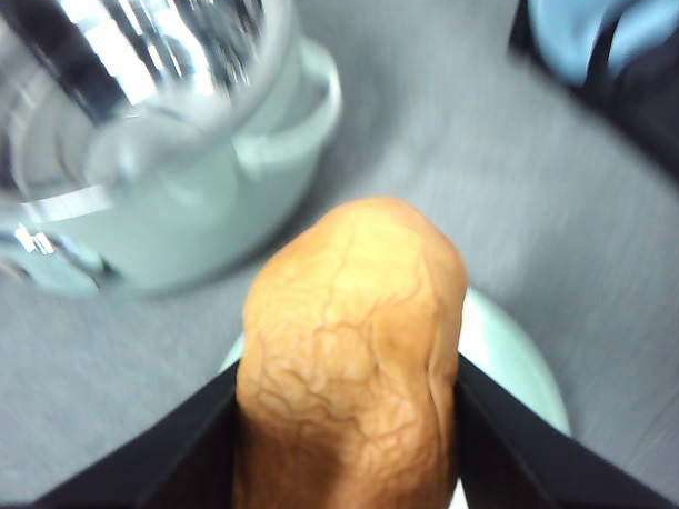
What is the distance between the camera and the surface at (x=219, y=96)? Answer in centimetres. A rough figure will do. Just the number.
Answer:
37
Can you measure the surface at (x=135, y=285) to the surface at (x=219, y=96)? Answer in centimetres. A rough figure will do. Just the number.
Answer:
15
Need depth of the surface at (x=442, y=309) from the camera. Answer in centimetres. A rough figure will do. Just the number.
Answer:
10
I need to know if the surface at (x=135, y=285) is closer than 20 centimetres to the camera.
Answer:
Nope
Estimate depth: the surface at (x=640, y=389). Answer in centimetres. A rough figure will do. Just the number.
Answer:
30
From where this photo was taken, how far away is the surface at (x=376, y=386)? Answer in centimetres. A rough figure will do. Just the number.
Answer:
9
